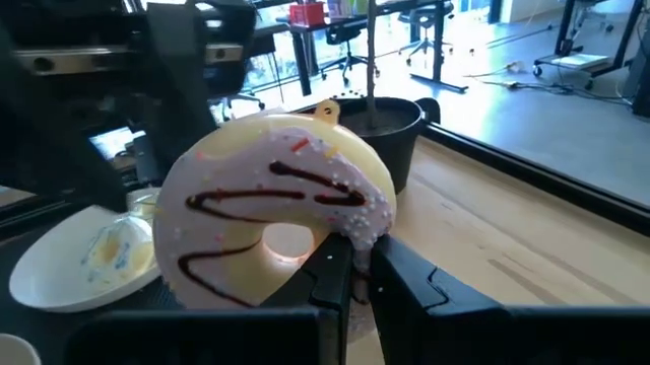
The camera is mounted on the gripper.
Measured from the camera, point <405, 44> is 12.9ft away.
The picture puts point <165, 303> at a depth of 1.0ft.
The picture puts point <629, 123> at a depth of 7.0ft.
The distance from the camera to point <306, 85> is 10.3ft.
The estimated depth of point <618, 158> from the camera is 5.9ft.
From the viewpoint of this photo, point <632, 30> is 8.8ft away.
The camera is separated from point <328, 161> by 0.3ft.
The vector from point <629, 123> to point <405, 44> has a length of 8.0ft.
